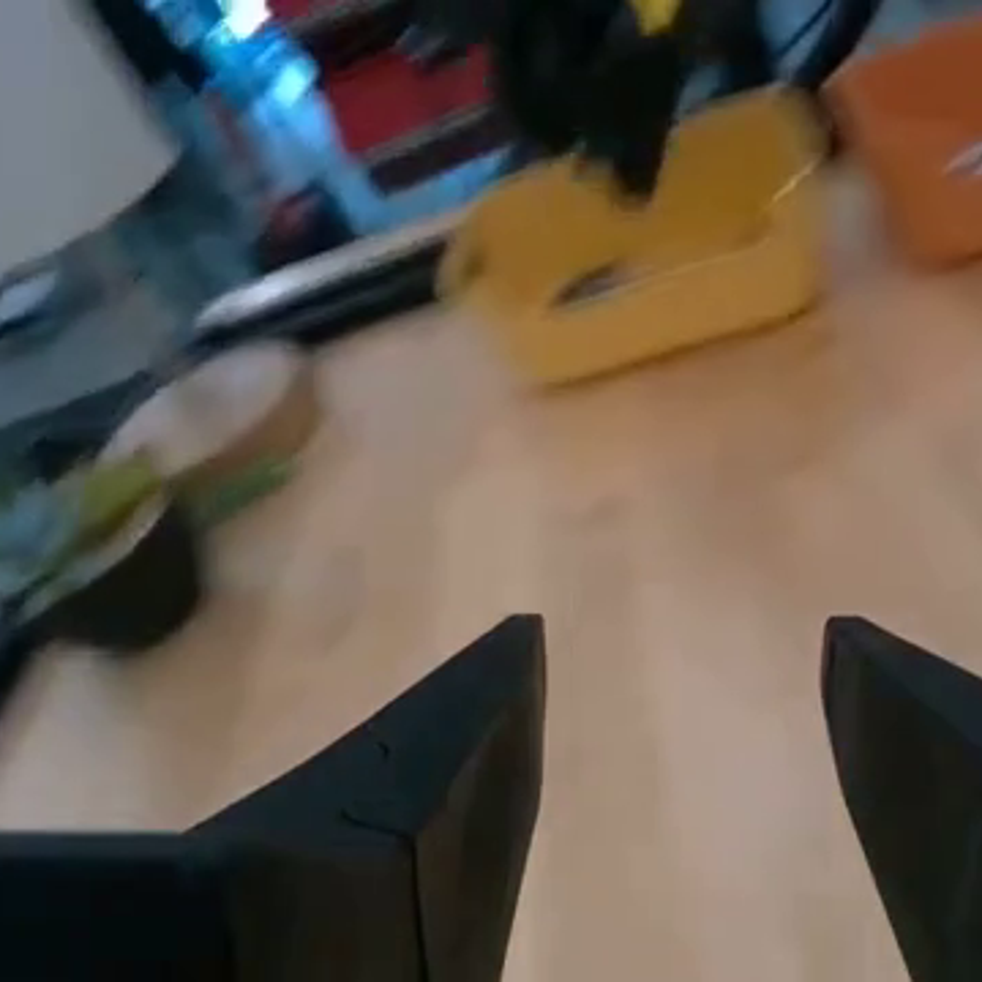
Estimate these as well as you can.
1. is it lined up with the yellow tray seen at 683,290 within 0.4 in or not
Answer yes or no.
No
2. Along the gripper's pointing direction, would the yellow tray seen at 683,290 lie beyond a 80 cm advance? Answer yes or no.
No
